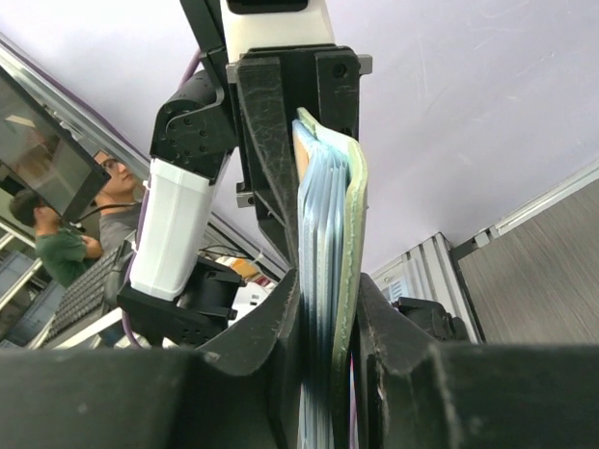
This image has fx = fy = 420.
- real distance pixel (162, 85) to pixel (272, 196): 50 cm.
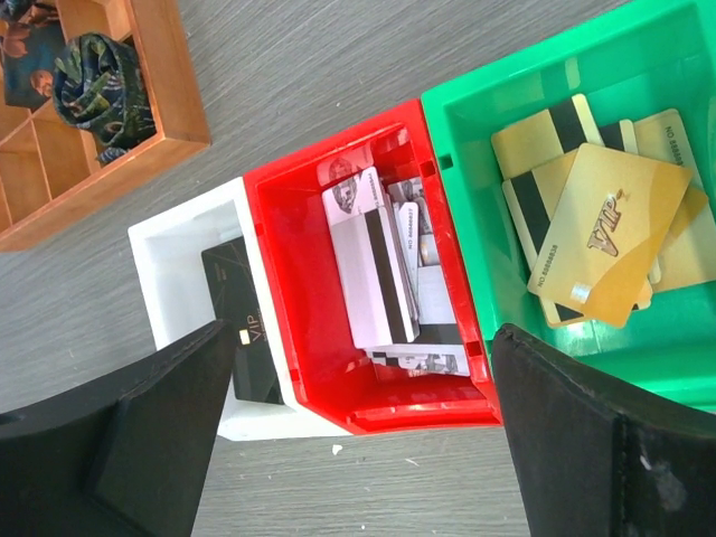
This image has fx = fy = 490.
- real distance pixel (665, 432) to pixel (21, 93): 54 cm.
